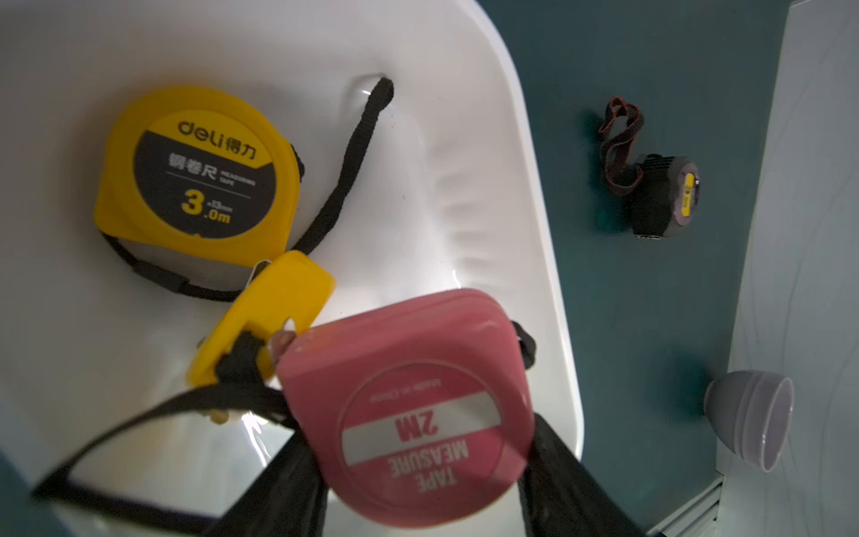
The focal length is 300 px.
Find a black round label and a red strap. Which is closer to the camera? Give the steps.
Black round label: pixel (204, 193), depth ≈ 10.1 cm
Red strap: pixel (615, 150), depth ≈ 24.0 cm
Depths: 10.1 < 24.0
Closer: black round label
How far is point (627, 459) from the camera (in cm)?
31.6
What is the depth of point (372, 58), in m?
0.136
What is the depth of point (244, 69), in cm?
12.5
